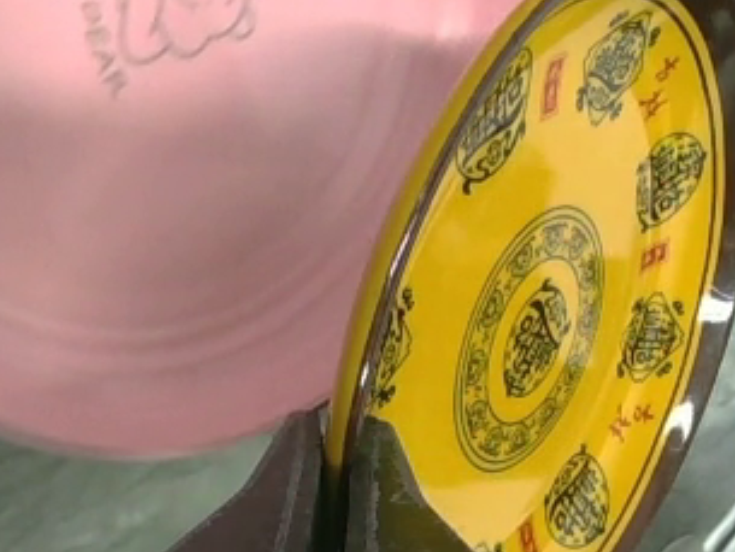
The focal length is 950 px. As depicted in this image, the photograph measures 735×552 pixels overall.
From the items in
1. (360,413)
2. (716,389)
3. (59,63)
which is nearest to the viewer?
(360,413)

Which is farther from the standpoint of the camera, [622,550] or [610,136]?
[622,550]

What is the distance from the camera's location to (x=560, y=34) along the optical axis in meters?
0.16

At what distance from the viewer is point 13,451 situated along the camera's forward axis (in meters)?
0.21

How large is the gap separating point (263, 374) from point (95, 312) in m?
0.04

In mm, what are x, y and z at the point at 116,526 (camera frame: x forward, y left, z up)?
(228, 61, -61)

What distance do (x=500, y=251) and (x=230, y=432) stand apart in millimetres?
76

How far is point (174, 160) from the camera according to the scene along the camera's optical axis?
0.687 feet

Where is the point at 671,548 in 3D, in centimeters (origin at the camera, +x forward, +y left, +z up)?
(41.6, -13.7, -12.3)

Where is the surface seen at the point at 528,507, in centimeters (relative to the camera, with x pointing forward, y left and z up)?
(20.6, -3.6, -5.1)

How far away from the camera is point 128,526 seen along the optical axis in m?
0.23

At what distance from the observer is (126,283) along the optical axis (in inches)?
8.06

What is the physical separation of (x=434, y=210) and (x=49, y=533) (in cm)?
12.8

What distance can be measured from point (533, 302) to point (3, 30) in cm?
11.2

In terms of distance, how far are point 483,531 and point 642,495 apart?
0.06m

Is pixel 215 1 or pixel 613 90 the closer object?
pixel 613 90

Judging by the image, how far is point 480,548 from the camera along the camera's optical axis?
193mm

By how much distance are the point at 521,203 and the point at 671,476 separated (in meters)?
0.10

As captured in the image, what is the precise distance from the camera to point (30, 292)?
0.613 feet

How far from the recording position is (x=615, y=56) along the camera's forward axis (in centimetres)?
17.6

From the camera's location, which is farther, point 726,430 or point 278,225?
point 726,430

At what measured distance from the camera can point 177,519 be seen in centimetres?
24.0

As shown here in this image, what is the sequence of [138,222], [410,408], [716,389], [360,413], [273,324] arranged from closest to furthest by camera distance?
[360,413]
[410,408]
[138,222]
[273,324]
[716,389]
